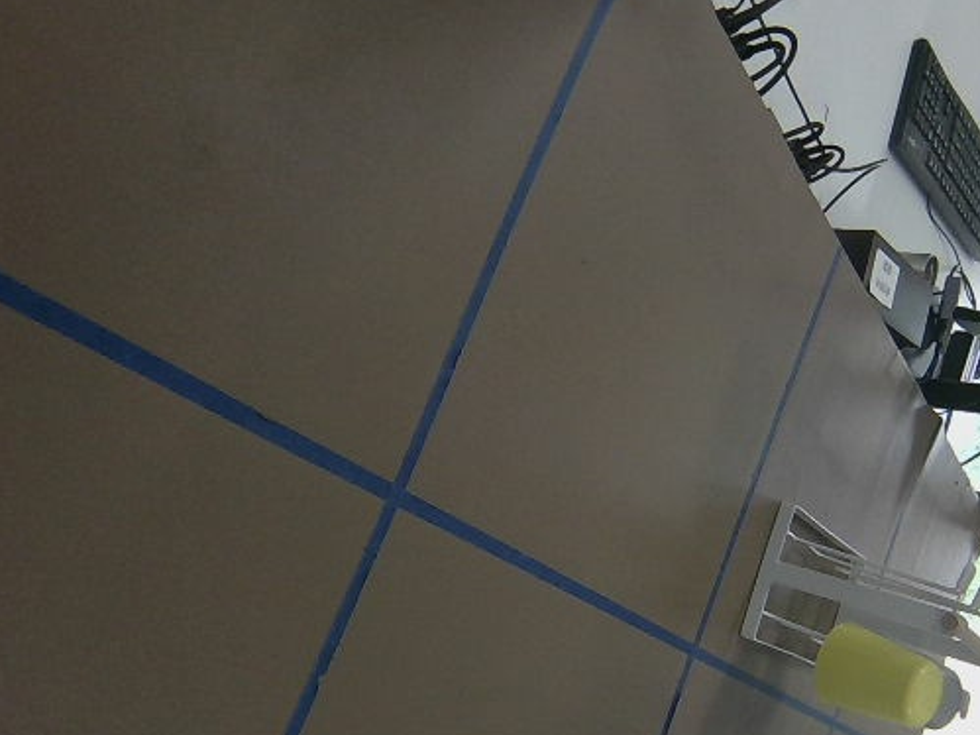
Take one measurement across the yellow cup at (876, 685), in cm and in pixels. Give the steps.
True size ≈ 6.6 cm
Edges: (866, 714), (892, 643)
Size in the image = √((892 - 866)² + (714 - 643)²) = 76 px
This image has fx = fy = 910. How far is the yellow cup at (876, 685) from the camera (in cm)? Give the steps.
Distance from the camera = focal length × true size / size in the image = 910 × 6.6 / 76 = 79.0 cm
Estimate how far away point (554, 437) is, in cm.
58.4
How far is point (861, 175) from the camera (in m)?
1.085
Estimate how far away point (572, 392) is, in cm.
59.0
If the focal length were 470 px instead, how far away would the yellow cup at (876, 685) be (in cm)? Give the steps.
Distance from the camera = focal length × true size / size in the image = 470 × 6.6 / 76 = 40.8 cm
